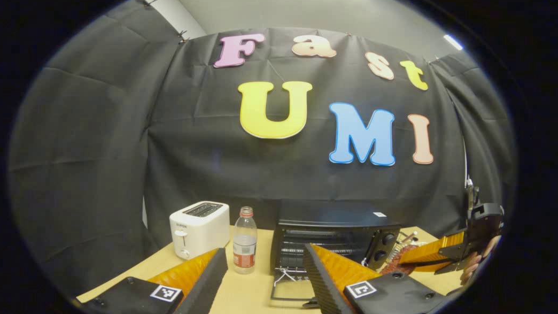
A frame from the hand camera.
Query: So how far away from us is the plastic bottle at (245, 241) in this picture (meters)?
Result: About 0.387 m from the camera.
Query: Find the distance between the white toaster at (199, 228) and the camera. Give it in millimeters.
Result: Around 391 mm.
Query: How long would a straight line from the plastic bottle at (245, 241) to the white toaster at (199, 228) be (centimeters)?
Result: The distance is about 13.3 cm.
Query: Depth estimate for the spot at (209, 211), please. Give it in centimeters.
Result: 50.2 cm.
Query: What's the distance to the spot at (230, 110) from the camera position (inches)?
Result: 30.8 in or so.
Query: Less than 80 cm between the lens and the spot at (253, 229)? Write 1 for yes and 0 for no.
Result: 1
